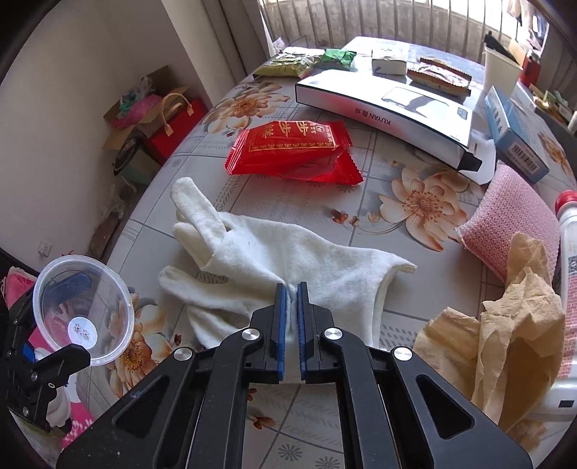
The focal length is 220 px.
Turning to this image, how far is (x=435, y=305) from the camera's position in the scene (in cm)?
10.9

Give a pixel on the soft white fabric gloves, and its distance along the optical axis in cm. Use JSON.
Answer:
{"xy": [274, 253], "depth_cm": 13.8}

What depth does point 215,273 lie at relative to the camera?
0.132 meters

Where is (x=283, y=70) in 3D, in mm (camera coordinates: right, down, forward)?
(-16, -255, 269)

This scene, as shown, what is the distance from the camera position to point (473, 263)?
113 millimetres

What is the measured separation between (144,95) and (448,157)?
3.861 feet

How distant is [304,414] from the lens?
0.316 ft

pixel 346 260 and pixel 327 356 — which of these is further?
pixel 346 260

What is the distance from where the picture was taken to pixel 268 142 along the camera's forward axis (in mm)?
160

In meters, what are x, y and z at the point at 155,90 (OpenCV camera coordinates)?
(-0.702, -0.738, 0.769)

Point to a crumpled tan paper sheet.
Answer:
(505, 324)

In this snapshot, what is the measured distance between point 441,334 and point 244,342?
107mm

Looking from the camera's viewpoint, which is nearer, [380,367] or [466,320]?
[380,367]

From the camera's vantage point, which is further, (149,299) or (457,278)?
(149,299)

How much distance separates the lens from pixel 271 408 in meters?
0.101

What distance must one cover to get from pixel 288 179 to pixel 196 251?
0.299ft

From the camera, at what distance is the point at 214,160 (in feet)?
0.684

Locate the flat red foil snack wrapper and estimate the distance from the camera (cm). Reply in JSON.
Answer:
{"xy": [291, 147], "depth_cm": 15.9}

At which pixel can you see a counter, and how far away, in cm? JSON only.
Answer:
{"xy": [361, 231], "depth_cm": 14.2}

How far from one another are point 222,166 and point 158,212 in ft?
0.268

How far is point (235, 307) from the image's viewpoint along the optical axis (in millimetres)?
126
